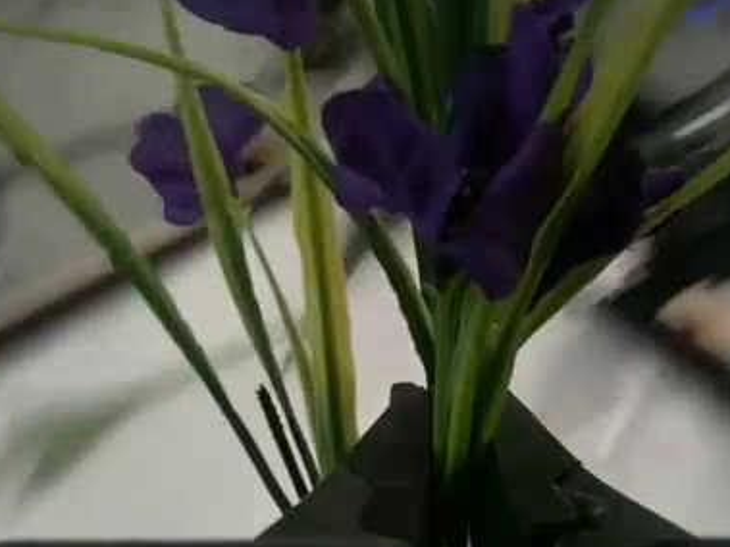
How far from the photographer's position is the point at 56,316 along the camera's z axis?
1.638 ft

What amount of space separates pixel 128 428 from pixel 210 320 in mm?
124

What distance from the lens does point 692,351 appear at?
0.682m

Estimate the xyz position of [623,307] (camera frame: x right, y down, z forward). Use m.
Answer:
(0.280, 0.037, 0.666)

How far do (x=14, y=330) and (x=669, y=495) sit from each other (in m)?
0.570

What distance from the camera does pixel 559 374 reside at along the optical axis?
2.036ft

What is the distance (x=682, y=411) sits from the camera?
63.5cm

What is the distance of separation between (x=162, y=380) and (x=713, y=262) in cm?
50.6

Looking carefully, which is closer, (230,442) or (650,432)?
(230,442)

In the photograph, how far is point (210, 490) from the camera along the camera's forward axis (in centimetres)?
43.7

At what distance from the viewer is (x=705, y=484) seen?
57.2cm

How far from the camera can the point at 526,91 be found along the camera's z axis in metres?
0.081

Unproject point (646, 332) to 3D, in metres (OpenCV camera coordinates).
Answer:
(0.317, 0.066, 0.689)

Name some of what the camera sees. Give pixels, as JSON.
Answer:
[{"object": "blossoms", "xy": [436, 164]}]

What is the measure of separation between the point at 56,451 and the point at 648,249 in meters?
0.553

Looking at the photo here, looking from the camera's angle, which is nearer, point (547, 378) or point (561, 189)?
point (561, 189)

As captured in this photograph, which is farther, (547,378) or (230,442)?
(547,378)

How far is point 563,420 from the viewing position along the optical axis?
22.81 inches
